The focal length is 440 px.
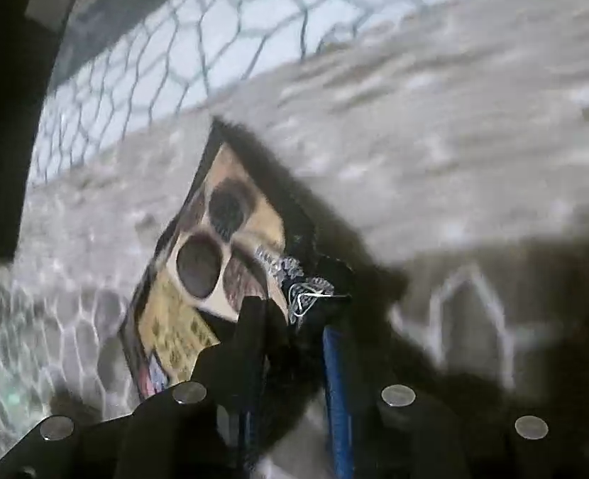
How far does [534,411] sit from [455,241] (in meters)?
0.053

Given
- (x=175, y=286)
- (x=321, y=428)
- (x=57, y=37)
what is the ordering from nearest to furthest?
(x=321, y=428), (x=175, y=286), (x=57, y=37)

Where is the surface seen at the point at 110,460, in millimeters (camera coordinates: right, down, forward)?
(-33, 42, 68)

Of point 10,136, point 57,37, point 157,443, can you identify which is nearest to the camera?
point 157,443

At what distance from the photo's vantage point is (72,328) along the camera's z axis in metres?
0.240

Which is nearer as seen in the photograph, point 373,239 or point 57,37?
point 373,239

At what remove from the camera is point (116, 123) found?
0.827ft

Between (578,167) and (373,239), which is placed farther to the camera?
(373,239)

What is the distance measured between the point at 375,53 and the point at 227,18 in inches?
3.91

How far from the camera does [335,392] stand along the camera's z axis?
8.7cm

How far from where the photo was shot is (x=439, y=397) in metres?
0.113

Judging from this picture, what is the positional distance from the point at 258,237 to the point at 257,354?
54mm

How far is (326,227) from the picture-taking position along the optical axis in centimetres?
14.7

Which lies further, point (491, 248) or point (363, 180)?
point (363, 180)

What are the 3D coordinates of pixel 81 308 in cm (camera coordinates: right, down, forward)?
(-12.6, 4.3, 23.7)

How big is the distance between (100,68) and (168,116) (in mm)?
125

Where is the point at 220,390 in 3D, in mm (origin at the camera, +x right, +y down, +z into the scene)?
(-15, 32, 87)

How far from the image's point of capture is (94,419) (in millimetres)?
213

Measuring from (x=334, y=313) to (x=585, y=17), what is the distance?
0.395 feet

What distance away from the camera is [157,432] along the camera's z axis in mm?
72

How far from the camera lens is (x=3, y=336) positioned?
0.321 metres

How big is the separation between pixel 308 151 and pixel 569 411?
122 mm

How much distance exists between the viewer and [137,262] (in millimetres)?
208
